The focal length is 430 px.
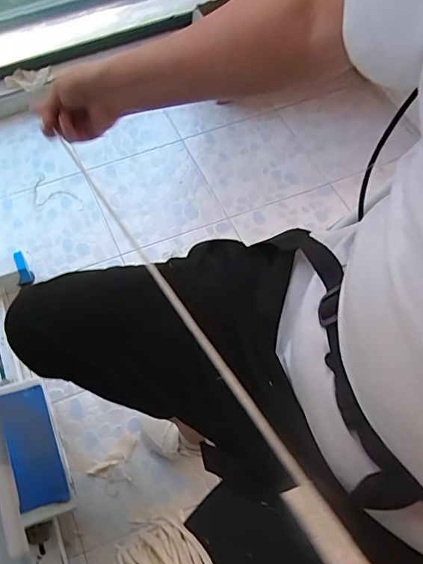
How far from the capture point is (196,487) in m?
0.816

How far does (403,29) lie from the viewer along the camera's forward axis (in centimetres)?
28.8

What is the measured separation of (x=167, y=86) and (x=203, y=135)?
85.1cm

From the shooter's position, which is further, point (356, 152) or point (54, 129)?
point (356, 152)

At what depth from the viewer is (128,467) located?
80.8 cm

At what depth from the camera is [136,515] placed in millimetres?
762

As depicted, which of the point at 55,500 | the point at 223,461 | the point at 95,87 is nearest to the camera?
the point at 223,461

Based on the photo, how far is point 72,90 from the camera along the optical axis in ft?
1.660

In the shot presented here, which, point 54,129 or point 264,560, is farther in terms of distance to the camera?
point 54,129

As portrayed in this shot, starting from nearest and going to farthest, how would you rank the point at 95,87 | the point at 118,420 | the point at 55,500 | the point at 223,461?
the point at 223,461, the point at 95,87, the point at 55,500, the point at 118,420

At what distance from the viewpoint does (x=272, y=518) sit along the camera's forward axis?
34.3cm

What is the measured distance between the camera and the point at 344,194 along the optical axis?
1.242 meters

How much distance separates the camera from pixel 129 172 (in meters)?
1.215

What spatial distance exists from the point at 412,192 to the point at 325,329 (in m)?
0.113

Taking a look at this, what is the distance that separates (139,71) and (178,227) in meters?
0.653

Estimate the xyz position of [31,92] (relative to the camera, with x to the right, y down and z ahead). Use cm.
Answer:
(-55.2, -56.4, 125.6)

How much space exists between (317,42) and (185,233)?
732 mm

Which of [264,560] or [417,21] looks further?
[264,560]

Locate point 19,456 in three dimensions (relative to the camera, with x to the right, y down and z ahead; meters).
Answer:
(-0.367, 0.335, 0.726)

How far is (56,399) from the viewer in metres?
0.850

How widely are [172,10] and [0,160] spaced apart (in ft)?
2.476

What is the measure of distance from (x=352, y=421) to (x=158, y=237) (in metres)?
0.859

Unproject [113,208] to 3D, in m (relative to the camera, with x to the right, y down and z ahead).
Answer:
(-0.272, -0.191, 1.130)
